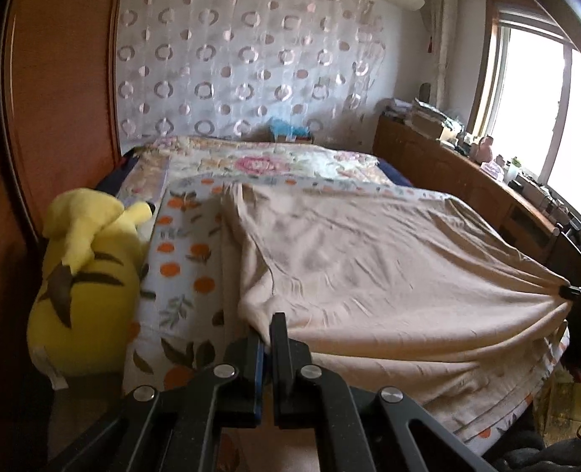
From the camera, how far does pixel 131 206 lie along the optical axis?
0.536 metres

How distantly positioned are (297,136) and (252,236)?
1815mm

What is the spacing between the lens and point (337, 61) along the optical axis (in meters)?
1.708

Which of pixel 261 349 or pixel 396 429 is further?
pixel 261 349

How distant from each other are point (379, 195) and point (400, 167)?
5.790 feet

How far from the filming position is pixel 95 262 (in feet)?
0.987

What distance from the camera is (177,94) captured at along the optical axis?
61.65 inches

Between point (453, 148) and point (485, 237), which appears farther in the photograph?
point (453, 148)

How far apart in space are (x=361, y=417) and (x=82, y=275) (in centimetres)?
37.2

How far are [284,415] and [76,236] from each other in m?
0.382

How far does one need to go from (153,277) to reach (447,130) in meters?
1.992

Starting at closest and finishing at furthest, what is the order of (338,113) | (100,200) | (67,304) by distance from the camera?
(67,304)
(100,200)
(338,113)

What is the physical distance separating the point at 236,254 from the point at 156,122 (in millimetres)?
1898

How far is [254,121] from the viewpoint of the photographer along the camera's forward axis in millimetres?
1884

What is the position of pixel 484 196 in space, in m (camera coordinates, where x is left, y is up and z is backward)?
(-1.163, 0.258, -1.223)

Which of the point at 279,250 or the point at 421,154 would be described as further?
the point at 421,154

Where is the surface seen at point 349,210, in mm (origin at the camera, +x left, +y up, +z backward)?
(-81, 35, -350)

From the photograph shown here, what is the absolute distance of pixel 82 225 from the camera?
0.299 meters

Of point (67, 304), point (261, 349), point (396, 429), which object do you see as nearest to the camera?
point (396, 429)

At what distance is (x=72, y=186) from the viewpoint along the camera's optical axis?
1.920ft

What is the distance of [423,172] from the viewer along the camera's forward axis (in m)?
1.695

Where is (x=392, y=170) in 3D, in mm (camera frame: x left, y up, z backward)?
(-610, 392, -1429)

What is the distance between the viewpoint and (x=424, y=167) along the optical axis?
1683 mm
